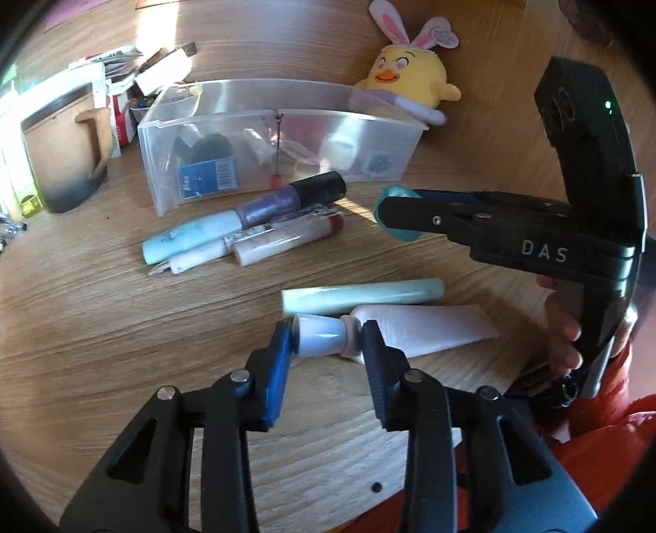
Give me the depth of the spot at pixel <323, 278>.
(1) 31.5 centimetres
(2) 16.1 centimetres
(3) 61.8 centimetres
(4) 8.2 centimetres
2
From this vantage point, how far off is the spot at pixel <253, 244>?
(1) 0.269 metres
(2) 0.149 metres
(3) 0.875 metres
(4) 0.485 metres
2
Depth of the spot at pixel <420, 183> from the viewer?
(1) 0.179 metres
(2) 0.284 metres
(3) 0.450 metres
2
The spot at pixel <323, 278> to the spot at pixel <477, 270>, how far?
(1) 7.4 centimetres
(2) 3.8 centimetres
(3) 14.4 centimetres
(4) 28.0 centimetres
3
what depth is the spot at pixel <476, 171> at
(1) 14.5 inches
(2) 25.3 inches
1
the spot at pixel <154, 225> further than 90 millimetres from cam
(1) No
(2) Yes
2
